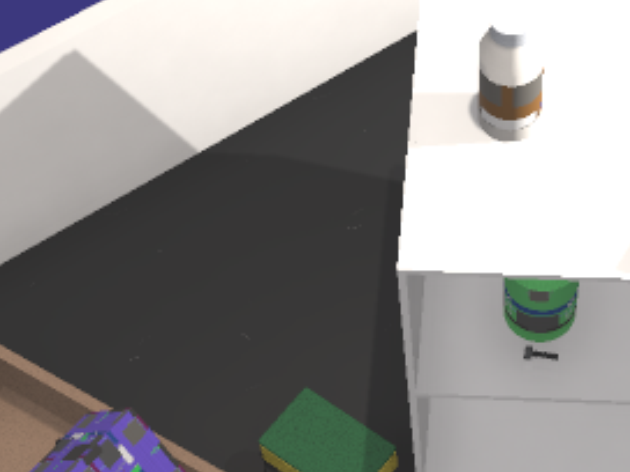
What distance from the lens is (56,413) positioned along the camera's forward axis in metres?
1.45

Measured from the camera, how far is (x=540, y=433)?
4.591 feet

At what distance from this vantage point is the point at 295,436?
1.39 meters

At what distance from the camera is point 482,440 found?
140.1cm
